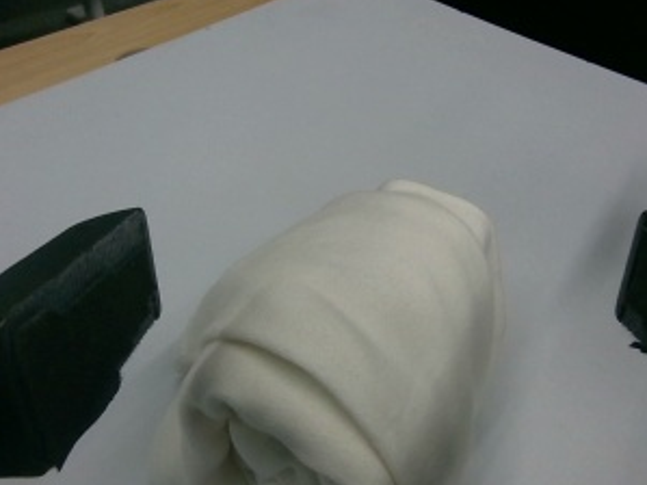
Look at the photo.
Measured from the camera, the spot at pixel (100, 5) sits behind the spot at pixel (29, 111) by 1310 millimetres.
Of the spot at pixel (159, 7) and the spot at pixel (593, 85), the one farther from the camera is the spot at pixel (159, 7).
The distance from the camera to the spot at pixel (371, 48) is 386 millimetres.
